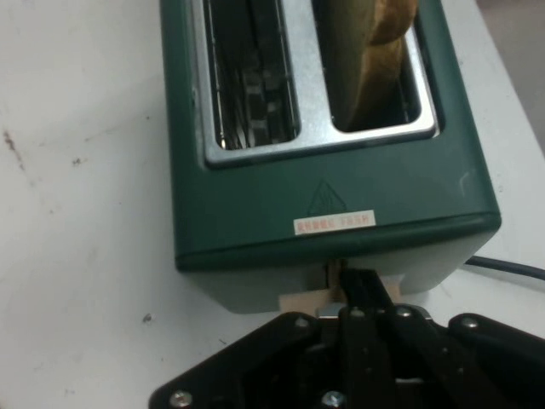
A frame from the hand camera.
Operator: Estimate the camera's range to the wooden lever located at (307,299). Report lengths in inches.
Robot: 7.5
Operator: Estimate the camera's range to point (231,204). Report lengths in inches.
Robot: 8.1
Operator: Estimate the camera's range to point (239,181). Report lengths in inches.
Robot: 8.2
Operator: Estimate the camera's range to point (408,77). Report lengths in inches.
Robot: 8.4
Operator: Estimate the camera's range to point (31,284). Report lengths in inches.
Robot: 14.6
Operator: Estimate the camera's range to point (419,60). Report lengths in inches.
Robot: 8.4
